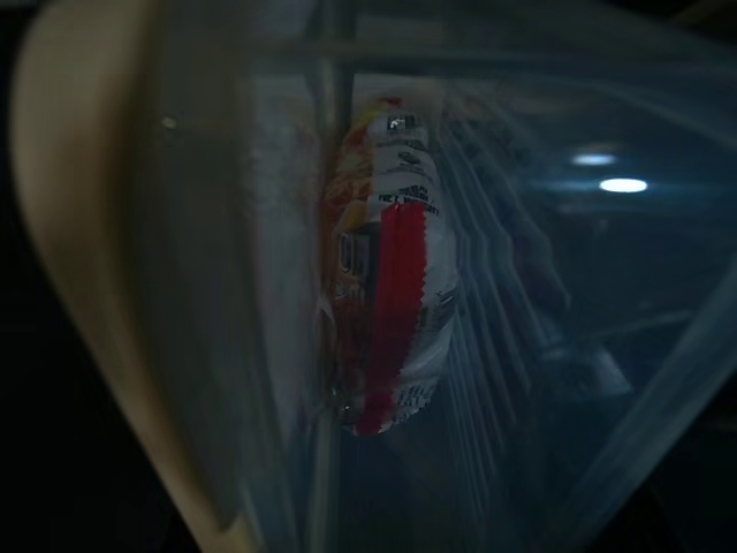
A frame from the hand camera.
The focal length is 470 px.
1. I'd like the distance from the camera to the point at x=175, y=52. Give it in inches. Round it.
5 inches
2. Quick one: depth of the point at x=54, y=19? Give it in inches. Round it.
5 inches
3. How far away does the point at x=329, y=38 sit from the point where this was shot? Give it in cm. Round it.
16 centimeters
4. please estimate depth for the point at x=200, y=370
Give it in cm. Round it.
11 centimeters
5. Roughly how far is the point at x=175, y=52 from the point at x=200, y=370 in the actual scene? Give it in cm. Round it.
9 centimeters
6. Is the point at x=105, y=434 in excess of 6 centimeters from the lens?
yes
